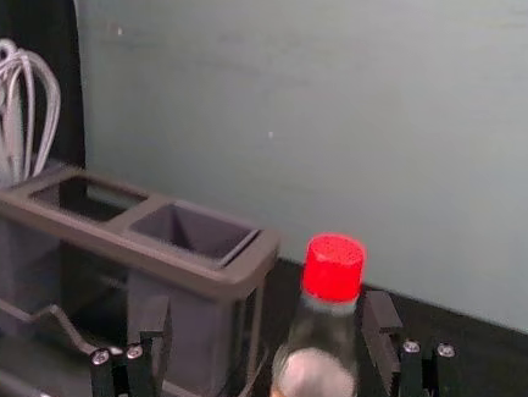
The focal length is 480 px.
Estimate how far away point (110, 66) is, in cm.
95.3
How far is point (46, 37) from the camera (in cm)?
91.4
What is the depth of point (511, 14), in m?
0.647
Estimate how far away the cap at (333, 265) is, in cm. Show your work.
Physical size: about 3.4 cm
Edge pixels: (327, 301), (340, 235)
Apparent size = sqrt((340 - 327)^2 + (301 - 235)^2) = 67 px
Distance from the camera = focal length * physical size / apparent size = 480 * 3.4 / 67 = 24.4 cm
